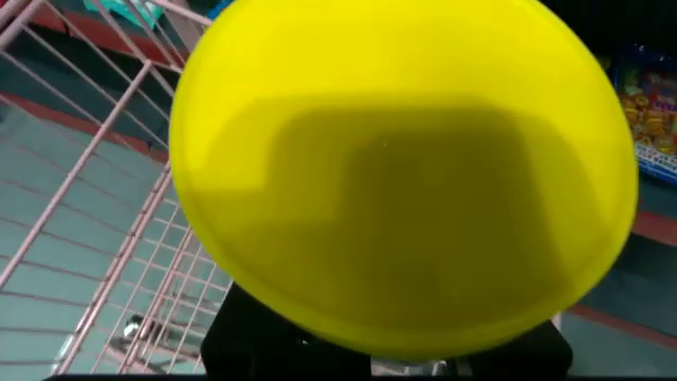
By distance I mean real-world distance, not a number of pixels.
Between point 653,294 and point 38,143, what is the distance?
1.890 meters

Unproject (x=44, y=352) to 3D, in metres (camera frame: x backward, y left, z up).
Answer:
(-0.867, 0.750, -0.402)

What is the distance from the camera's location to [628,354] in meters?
0.924

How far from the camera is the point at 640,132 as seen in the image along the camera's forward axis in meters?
0.531

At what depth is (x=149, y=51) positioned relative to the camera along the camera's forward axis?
0.561 m

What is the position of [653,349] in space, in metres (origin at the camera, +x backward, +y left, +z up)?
(-0.924, -0.822, -0.414)

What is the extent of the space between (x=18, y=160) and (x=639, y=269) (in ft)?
6.196

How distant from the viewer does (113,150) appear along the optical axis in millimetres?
1105

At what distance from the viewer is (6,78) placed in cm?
95.5

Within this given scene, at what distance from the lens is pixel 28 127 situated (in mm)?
1163

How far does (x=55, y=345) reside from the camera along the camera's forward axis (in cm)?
87.5

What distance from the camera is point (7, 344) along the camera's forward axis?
2.820ft

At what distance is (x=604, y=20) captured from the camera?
59.1cm

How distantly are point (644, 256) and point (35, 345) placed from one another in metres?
1.586

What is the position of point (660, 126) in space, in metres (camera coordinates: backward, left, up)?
(-0.539, -0.491, 0.103)
